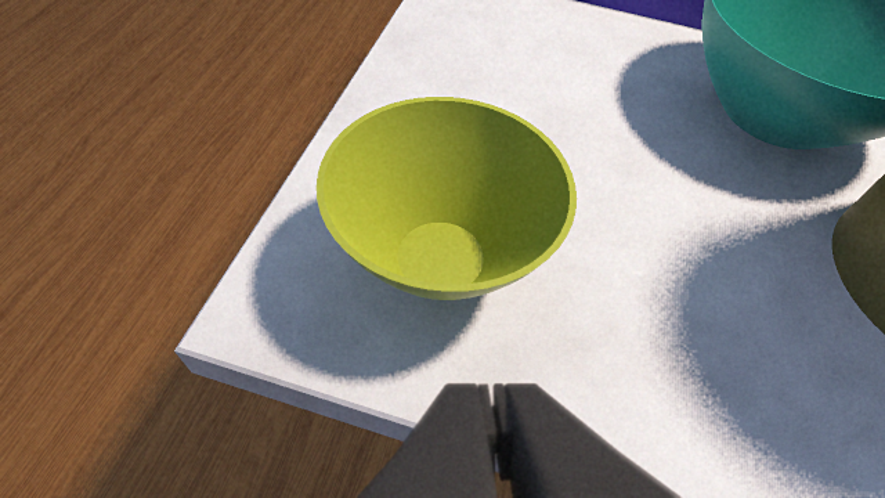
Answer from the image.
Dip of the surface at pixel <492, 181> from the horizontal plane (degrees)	60
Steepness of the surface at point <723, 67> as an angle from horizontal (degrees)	65
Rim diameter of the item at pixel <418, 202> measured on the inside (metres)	0.11
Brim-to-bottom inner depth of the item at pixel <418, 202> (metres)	0.06
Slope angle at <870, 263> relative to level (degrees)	89
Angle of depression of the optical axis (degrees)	54
